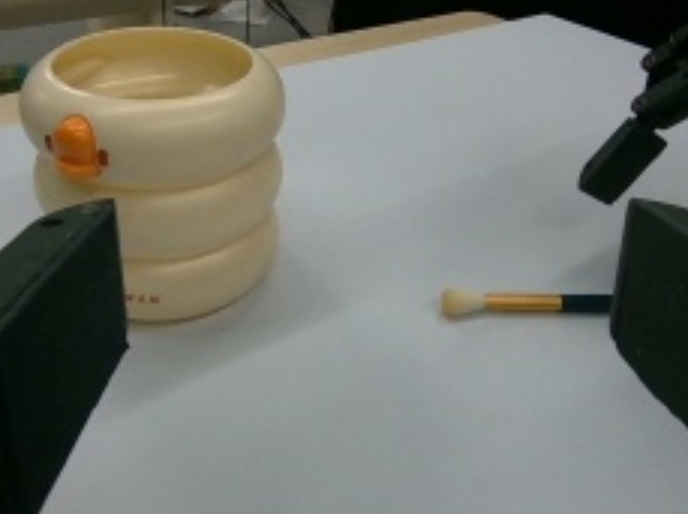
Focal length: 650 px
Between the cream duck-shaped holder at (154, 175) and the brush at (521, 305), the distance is 16.8 cm.
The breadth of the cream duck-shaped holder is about 9.5 cm.
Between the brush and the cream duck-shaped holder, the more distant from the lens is the brush.
